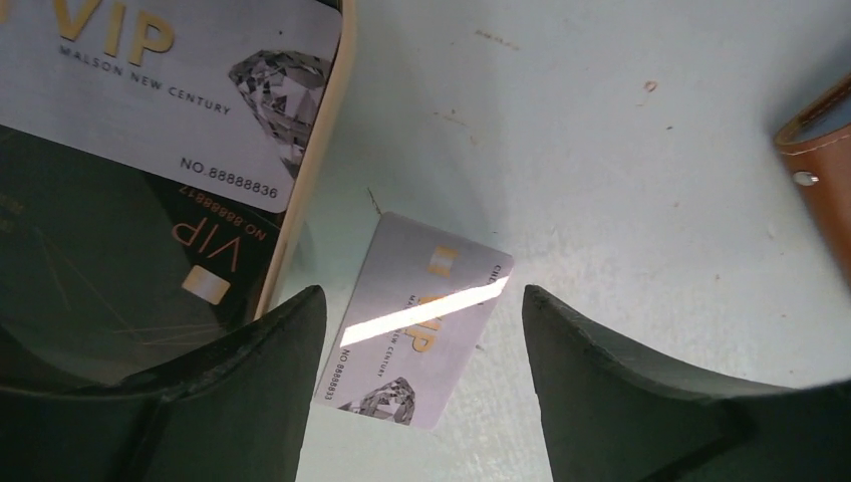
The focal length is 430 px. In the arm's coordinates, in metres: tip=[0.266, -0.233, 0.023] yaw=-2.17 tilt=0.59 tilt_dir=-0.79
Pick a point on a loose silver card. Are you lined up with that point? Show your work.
Loose silver card: at (414, 319)
Spot straight below the gripper: (418, 277)
Offset right in the picture ~ -0.002 m
Offset up in the picture ~ -0.018 m
Picture right, in the arm's axes = (cos(yaw), sin(yaw)) = (cos(-2.17), sin(-2.17)) = (-0.564, -0.826)
Picture up, in the arm's axes = (-sin(yaw), cos(yaw)) = (0.826, -0.564)
Move = offset right * picture right + offset up * picture up = -0.002 * (-0.564, -0.826) + (-0.018) * (0.826, -0.564) = (-0.014, 0.012) m
New position = tip + move = (0.266, -0.233) + (-0.014, 0.012) = (0.252, -0.221) m
Length of the move = sqrt((-0.014)**2 + 0.012**2) = 0.018 m
Lined up (within 0.02 m)? 0.018 < 0.02, so yes
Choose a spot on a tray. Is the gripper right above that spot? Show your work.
Tray: at (310, 158)
Spot straight below the gripper: (418, 277)
Offset right in the picture ~ -0.031 m
Offset up in the picture ~ 0.049 m
Picture right, in the arm's axes = (cos(yaw), sin(yaw)) = (cos(-2.17), sin(-2.17)) = (-0.564, -0.826)
Picture up, in the arm's axes = (-sin(yaw), cos(yaw)) = (0.826, -0.564)
Move = offset right * picture right + offset up * picture up = -0.031 * (-0.564, -0.826) + 0.049 * (0.826, -0.564) = (0.058, -0.002) m
New position = tip + move = (0.266, -0.233) + (0.058, -0.002) = (0.324, -0.235) m
Length of the move = sqrt(0.058**2 + (-0.002)**2) = 0.058 m
Lined up (within 0.02 m)? 0.058 >= 0.02, so no
